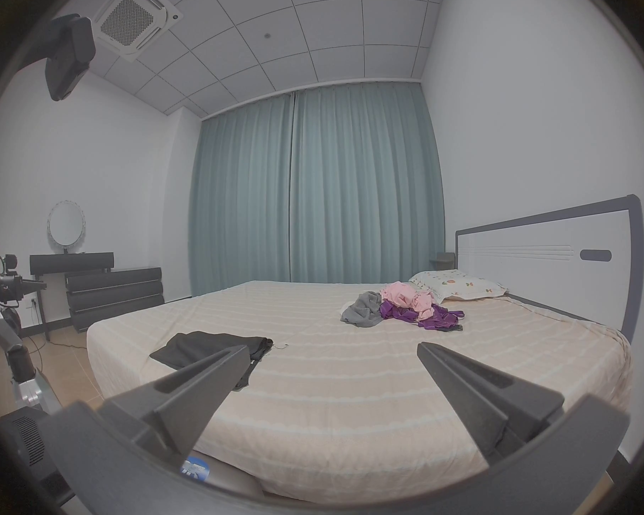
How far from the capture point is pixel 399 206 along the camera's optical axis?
178.1 cm

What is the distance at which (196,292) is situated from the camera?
2345 millimetres

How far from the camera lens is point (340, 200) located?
190.0 centimetres

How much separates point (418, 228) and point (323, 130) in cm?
154.7

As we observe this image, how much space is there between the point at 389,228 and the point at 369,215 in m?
0.256

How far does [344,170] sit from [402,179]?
0.634 metres

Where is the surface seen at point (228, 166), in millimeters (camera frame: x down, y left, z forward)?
(-1215, 1271, 2187)

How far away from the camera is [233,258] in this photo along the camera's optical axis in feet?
7.203

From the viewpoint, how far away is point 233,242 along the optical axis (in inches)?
86.17

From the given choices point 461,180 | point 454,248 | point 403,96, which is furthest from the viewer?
point 403,96

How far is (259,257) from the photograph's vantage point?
211.5cm

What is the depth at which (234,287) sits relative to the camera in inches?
58.72

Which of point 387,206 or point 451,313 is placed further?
point 387,206

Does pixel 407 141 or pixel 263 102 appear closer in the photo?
pixel 407 141

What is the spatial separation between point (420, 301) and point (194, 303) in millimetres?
1176

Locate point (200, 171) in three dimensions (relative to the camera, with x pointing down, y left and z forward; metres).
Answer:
(-1.262, 1.822, 2.299)

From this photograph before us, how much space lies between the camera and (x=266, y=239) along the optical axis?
2089 millimetres

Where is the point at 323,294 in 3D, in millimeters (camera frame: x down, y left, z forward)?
(249, -13, 1231)

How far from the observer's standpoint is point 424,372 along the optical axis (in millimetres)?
355

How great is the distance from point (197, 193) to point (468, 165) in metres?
3.232

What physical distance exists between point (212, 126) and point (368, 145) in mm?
2411

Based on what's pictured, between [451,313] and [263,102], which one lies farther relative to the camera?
[263,102]

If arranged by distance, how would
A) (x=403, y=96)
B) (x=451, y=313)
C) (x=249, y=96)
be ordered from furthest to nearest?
(x=249, y=96), (x=403, y=96), (x=451, y=313)
